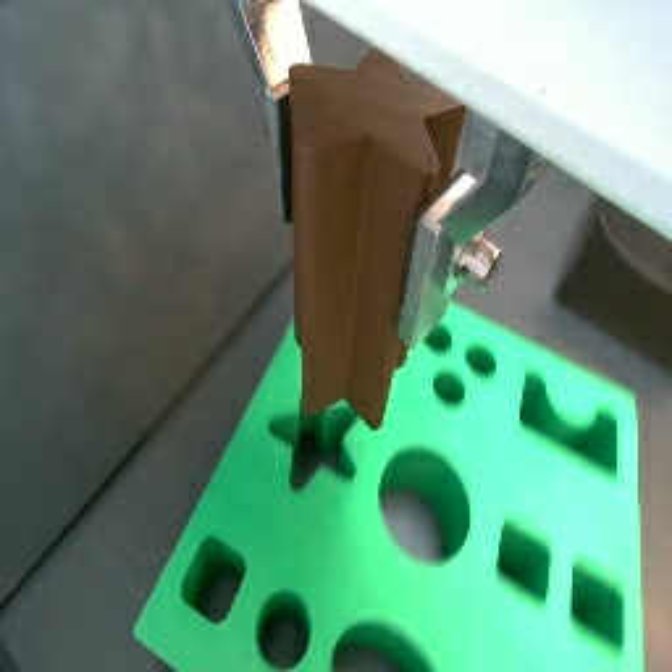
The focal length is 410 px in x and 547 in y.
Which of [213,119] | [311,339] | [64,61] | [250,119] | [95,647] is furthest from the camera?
[250,119]

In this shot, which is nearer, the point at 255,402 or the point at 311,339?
the point at 311,339

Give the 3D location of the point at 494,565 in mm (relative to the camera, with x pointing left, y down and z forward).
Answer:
(-90, 91, 219)

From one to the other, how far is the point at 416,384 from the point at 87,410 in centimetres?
21.2

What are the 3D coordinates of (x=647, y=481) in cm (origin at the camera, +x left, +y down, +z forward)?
(-24.0, 8.1, 30.6)

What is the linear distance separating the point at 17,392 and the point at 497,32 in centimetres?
27.4

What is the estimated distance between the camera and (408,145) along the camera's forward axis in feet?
0.398

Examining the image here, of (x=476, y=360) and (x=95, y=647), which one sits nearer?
(x=95, y=647)

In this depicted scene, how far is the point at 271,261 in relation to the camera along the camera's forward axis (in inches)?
14.16

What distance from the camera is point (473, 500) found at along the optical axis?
23.5cm

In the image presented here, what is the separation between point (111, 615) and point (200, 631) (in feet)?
0.265

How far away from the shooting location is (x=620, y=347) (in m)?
0.367

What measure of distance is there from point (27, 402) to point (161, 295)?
0.311 ft

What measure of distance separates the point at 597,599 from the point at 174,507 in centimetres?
25.6

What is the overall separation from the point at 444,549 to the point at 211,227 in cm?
24.4

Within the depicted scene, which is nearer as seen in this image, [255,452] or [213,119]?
[255,452]

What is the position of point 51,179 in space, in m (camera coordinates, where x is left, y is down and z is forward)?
(0.170, -0.074, 0.250)

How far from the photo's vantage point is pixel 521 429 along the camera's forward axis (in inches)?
10.23

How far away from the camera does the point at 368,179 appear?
0.431 ft

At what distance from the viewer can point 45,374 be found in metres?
0.246

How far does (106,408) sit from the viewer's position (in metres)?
0.270

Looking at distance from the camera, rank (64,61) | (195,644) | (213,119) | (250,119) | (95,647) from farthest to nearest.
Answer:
1. (250,119)
2. (213,119)
3. (64,61)
4. (95,647)
5. (195,644)

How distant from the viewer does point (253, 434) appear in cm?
24.5
